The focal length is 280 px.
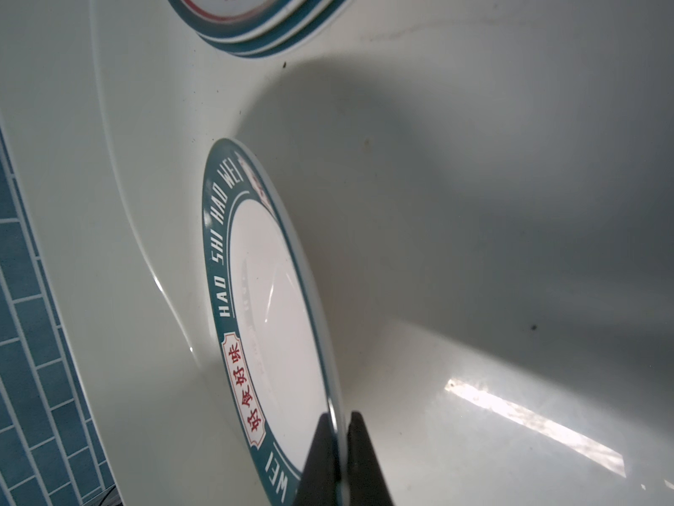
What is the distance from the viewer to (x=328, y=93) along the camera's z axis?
0.10 meters

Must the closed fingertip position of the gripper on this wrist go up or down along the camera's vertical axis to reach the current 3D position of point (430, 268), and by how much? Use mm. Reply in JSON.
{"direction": "up", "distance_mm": 49}

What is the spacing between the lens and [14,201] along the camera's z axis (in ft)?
1.49

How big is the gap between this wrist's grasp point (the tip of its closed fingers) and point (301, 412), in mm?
52

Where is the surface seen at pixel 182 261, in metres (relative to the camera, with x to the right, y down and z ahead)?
(-0.109, 0.006, 0.200)

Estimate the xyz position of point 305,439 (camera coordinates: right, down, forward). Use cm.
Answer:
(-1.5, 8.4, 13.4)

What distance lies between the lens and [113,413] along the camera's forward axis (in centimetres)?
18.7

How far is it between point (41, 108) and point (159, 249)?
86mm

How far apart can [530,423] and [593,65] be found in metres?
0.09

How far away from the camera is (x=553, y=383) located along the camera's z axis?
0.08m

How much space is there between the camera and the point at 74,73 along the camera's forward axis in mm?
151

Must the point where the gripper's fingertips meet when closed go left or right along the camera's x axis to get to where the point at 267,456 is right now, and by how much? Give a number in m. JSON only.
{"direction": "left", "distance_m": 0.039}

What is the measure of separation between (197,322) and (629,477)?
23.1 cm

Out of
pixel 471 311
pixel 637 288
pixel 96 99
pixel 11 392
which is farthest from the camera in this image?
pixel 11 392

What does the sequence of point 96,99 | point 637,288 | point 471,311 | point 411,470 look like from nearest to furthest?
point 637,288, point 471,311, point 411,470, point 96,99

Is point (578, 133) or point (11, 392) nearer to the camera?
point (578, 133)

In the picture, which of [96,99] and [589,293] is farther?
[96,99]

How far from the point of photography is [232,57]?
0.14m

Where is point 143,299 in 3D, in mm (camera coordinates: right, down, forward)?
(-132, 30, 193)

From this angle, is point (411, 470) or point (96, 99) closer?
point (411, 470)

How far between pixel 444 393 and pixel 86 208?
207 millimetres

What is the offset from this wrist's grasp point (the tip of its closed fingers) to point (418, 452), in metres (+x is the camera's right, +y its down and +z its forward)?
(0.033, 0.020, 0.018)

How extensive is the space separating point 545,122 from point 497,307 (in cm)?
4.6

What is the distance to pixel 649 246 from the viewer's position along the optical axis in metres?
0.06

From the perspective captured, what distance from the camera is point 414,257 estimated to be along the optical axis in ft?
0.30

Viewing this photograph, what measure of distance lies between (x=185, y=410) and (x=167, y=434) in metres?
0.02

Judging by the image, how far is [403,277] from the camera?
9.6 centimetres
